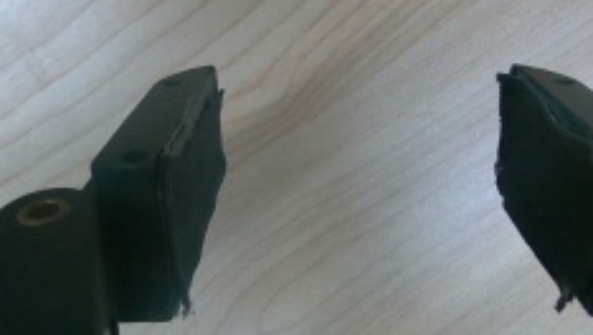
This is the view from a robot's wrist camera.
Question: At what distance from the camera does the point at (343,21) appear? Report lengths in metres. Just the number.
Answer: 0.172

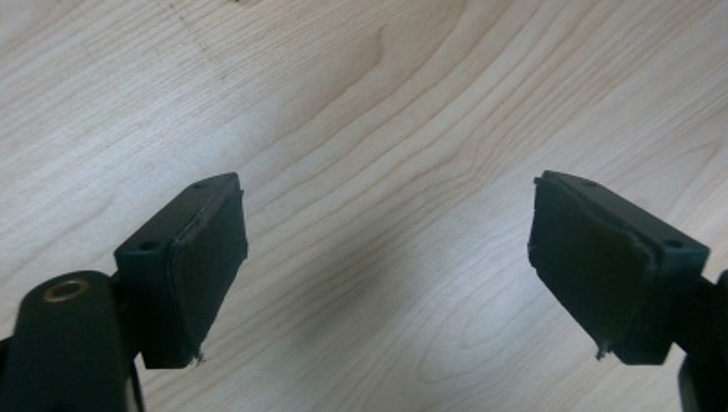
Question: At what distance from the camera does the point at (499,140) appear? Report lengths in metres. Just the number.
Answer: 0.171

